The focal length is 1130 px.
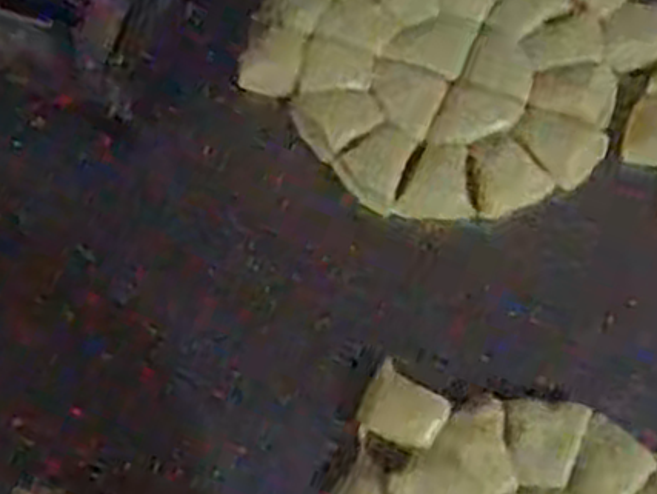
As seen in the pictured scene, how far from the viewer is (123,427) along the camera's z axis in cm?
53.0

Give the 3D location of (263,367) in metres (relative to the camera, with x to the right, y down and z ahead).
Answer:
(-0.030, 0.057, 0.543)

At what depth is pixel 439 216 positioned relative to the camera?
553 millimetres

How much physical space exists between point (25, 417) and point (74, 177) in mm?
109

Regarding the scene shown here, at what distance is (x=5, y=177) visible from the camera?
511mm

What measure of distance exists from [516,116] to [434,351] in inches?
4.97

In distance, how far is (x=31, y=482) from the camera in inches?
20.33

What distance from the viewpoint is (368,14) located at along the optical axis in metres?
0.58

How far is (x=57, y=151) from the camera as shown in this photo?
0.52 meters

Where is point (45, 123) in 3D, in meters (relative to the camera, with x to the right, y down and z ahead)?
(-0.128, -0.056, 0.521)

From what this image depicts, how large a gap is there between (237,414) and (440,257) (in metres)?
0.12

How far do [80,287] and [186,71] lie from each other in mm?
115

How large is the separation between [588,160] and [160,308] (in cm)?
22.0

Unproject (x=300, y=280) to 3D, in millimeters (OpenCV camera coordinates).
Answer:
(-13, 16, 549)

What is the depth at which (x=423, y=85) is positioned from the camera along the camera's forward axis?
570 mm

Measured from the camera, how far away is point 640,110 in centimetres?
56.4

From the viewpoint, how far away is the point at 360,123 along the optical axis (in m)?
0.56

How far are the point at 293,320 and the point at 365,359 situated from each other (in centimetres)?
3.9
